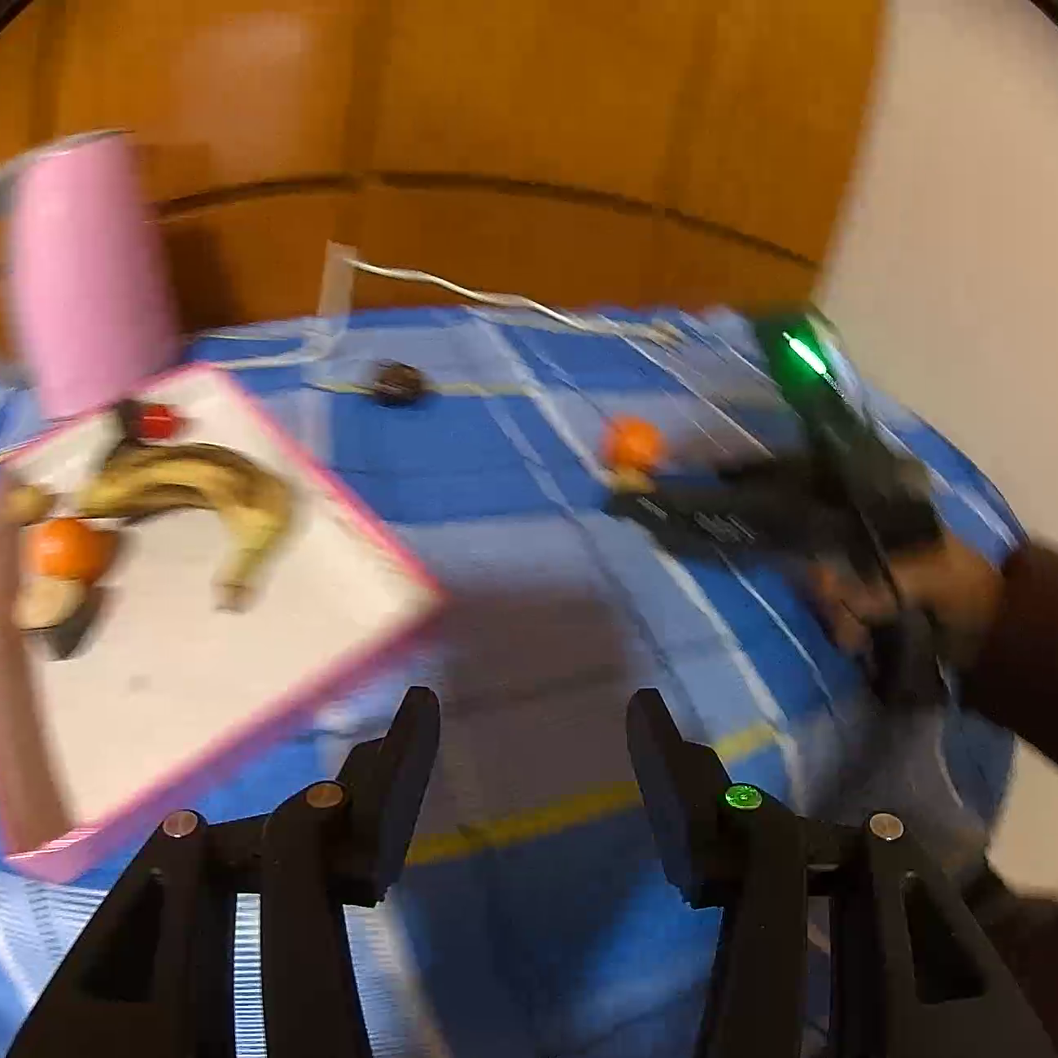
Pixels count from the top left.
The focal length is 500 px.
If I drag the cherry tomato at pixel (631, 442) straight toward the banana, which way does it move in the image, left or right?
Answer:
left
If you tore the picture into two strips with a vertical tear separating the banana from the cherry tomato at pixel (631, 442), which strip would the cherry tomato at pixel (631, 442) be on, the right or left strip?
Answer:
right
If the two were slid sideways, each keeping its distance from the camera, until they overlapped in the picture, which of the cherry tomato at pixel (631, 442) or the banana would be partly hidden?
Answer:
the cherry tomato
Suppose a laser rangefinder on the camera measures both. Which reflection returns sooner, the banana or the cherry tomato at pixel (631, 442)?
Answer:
the banana
